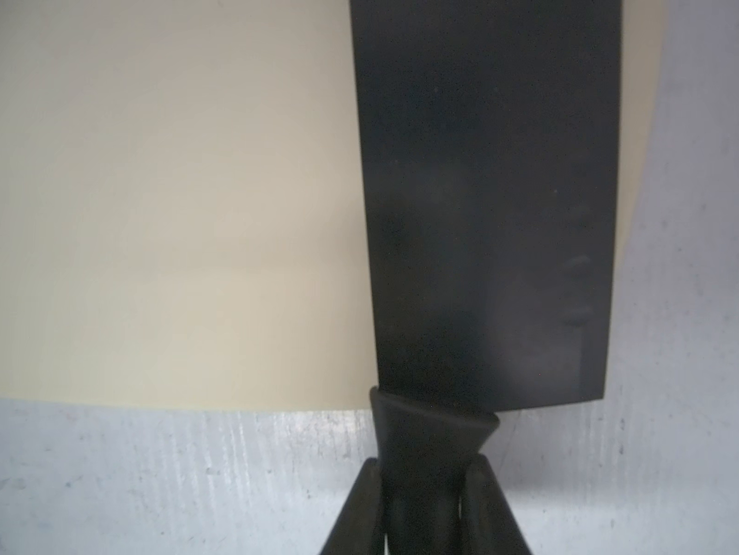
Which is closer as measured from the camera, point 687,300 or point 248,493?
point 687,300

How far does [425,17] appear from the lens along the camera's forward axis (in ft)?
0.260

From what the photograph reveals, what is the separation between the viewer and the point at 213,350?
0.102m

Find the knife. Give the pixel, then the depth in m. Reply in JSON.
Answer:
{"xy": [488, 215], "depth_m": 0.085}

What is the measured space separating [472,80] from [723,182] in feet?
0.239

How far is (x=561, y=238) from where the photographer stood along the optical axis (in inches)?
3.33

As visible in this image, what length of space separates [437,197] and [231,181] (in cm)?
5.9

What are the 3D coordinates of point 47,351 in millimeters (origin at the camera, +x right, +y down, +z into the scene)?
(-107, 23, 108)

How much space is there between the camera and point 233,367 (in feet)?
0.337

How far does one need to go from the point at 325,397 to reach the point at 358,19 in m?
0.101

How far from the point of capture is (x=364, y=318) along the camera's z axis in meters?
0.096

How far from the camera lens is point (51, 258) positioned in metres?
0.101

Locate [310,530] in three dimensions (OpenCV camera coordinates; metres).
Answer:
(-0.021, 0.084, 0.110)

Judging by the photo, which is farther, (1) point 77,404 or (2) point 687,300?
(1) point 77,404

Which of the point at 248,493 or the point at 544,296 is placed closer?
the point at 544,296

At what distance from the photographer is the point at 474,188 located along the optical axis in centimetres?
8.4

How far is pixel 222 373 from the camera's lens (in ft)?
0.339

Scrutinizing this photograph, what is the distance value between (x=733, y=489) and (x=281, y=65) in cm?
18.0
